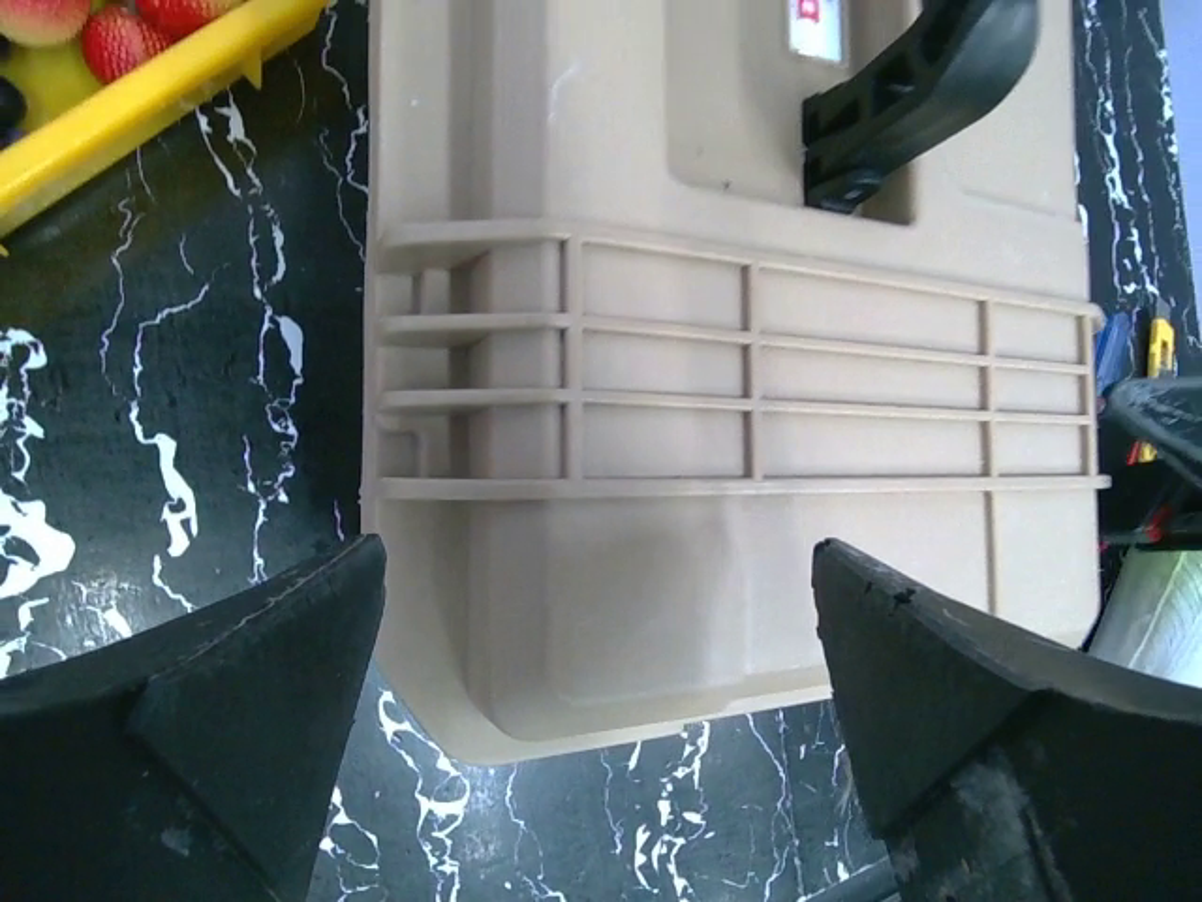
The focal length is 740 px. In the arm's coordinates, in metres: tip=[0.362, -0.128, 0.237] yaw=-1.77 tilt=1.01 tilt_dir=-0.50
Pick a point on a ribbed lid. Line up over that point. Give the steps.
Ribbed lid: at (733, 376)
Spot straight below the gripper: (572, 550)
Error right in the image ≈ 0.039 m
Error up in the image ≈ 0.041 m
Image right, in the arm's axes = (cos(yaw), sin(yaw)) = (cos(-1.77), sin(-1.77)) = (-0.198, -0.980)
Image up, in the arm's axes = (-sin(yaw), cos(yaw)) = (0.980, -0.198)
Move = error right × image right + error up × image up = 0.039 × (-0.198, -0.980) + 0.041 × (0.980, -0.198) = (0.032, -0.046) m
Goal = tip + move = (0.362, -0.128) + (0.032, -0.046) = (0.394, -0.174) m
Distance to move = √(0.032² + (-0.046)²) = 0.056 m
Lined up already (within 0.02 m)? 0.056 ≥ 0.02, so no
